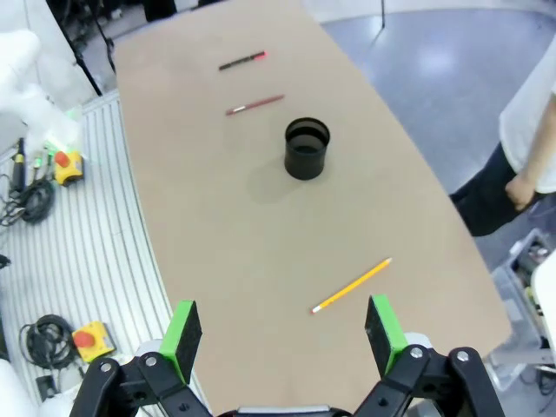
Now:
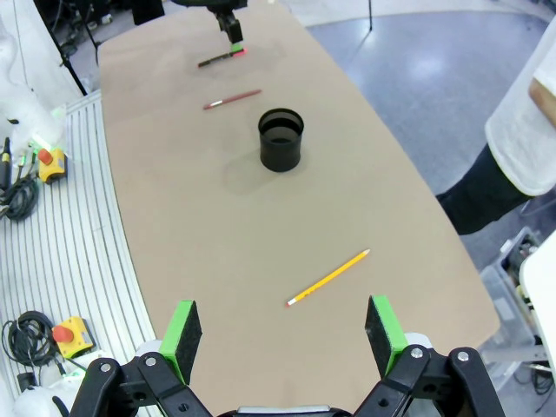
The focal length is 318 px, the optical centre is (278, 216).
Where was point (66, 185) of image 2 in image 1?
[84, 187]
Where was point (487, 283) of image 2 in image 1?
[497, 284]
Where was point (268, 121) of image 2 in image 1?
[294, 129]
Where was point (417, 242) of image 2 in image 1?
[436, 251]
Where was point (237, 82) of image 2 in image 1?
[259, 86]
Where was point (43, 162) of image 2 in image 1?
[60, 165]
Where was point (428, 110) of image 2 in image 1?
[441, 109]
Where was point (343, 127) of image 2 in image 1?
[365, 134]
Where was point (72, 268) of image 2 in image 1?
[92, 272]
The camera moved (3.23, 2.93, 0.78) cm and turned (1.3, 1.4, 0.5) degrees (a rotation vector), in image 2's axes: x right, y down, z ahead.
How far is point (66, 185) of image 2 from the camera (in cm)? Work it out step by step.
In image 1: (84, 187)
Lens distortion: too large to triangulate
Depth by eye ≈ 76.7 cm
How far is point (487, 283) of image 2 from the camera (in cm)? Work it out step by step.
In image 1: (497, 284)
Lens distortion: too large to triangulate
Depth by eye ≈ 133.3 cm
